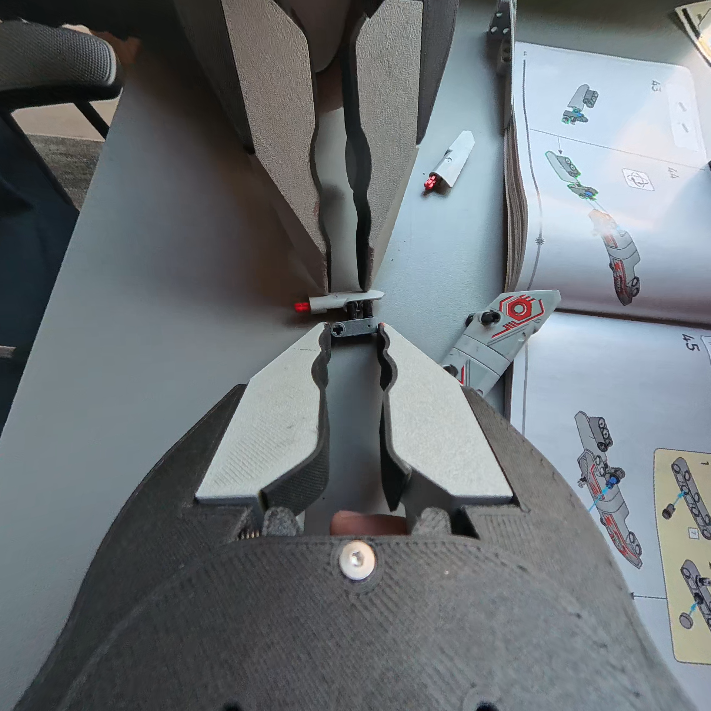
For this image, determine the depth of the spot at pixel 82,61. (in metres) Answer: 0.290 meters
Which of the spot at pixel 205,459 and the spot at pixel 595,384 is at the front, depth-wise? Answer: the spot at pixel 205,459
What distance is there between the spot at pixel 610,159 and the dark grey beam at 354,329? (in metres) Answer: 0.184 meters
